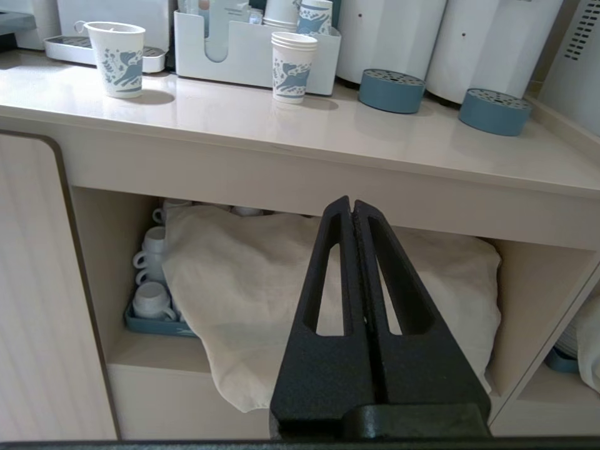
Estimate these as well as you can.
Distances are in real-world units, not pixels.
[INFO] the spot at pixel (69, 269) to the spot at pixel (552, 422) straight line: 39.7 in
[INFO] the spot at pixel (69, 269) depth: 25.4 in
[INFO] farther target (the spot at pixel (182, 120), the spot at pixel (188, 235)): The spot at pixel (188, 235)
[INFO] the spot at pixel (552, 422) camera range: 34.4 in
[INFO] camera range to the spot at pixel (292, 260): 32.1 in
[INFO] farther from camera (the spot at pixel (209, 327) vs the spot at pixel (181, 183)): The spot at pixel (209, 327)
